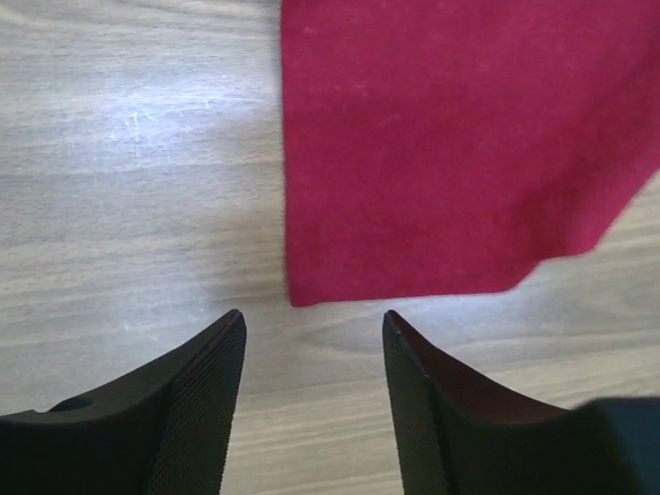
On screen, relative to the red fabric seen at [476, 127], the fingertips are lower.
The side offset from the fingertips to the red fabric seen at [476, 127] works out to 6.7 centimeters right.
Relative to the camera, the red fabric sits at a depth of 18.4 centimeters.
